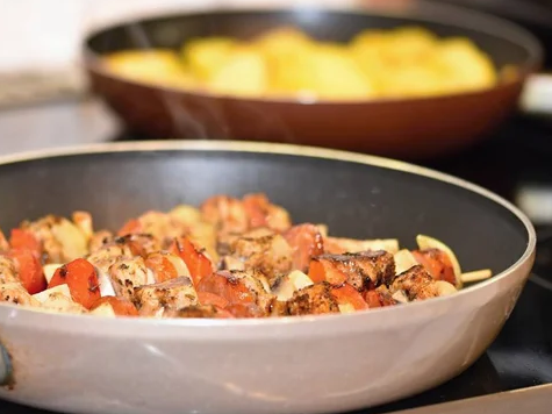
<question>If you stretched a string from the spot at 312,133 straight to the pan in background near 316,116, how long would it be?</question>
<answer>Somewhere around 1.3 cm.</answer>
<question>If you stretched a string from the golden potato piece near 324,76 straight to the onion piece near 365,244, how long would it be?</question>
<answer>Somewhere around 28.1 cm.</answer>
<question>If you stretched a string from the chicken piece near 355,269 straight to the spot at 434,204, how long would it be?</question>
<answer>Somewhere around 9.9 cm.</answer>
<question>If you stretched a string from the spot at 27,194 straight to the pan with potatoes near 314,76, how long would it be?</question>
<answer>Somewhere around 27.9 cm.</answer>
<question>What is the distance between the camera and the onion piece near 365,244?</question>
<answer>Estimated at 83.0 cm.</answer>
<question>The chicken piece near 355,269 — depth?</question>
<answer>It's about 76.6 cm away.</answer>
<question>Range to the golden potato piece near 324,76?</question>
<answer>The camera is 109.4 cm from the golden potato piece near 324,76.</answer>
